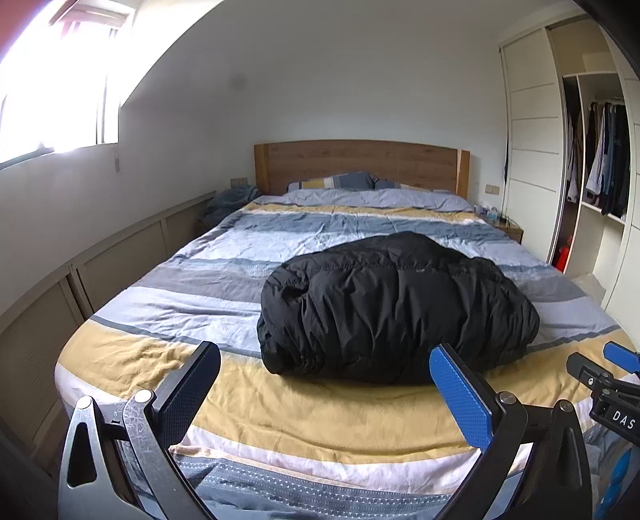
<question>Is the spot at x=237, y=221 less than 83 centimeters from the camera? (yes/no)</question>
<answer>No</answer>
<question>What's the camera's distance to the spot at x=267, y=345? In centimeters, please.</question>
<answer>About 36.6 centimeters</answer>
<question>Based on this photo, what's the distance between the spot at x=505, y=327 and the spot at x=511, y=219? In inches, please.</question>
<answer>About 83.6 inches</answer>
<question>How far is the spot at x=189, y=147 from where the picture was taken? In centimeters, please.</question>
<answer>About 154.2 centimeters</answer>
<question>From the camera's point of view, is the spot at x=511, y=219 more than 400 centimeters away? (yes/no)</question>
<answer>No</answer>
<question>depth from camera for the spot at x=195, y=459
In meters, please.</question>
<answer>About 0.234 meters</answer>
